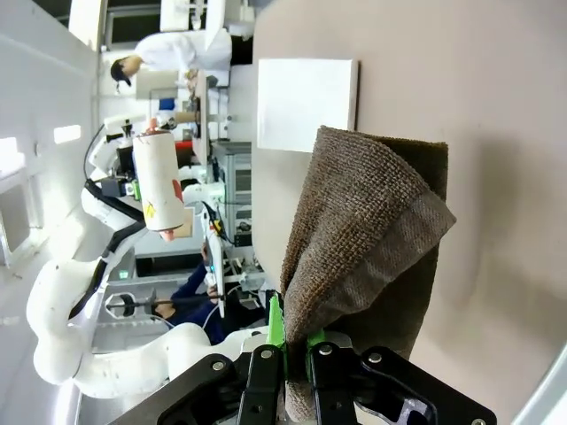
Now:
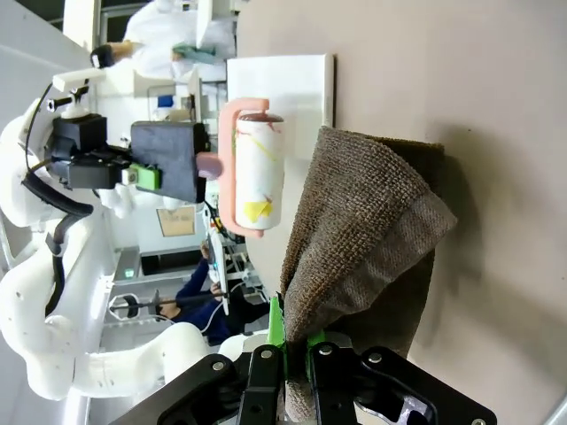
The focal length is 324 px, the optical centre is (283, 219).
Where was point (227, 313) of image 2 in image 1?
[222, 316]
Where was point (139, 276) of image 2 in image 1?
[133, 278]
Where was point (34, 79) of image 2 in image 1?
[39, 74]
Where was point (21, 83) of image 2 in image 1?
[26, 78]
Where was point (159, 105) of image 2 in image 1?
[161, 108]
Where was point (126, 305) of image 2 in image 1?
[122, 303]
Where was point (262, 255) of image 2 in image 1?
[271, 252]
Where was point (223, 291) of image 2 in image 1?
[220, 294]
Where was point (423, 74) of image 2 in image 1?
[441, 84]
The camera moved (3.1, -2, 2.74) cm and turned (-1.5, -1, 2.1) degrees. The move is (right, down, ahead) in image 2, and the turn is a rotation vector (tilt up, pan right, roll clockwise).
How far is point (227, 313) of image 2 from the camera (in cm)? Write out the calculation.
Match in image 1: (222, 316)
Lens distortion: small
Without the rotation = (222, 316) rotated by (1.5, 1, -2.1) degrees = (232, 309)
Disparity in x = 232 - 227 = 5 px, too small to triangulate
Estimated depth ≈ 238.1 cm
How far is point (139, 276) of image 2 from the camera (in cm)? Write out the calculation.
Match in image 1: (133, 278)
Lens distortion: too large to triangulate
Estimated depth ≈ 514.5 cm
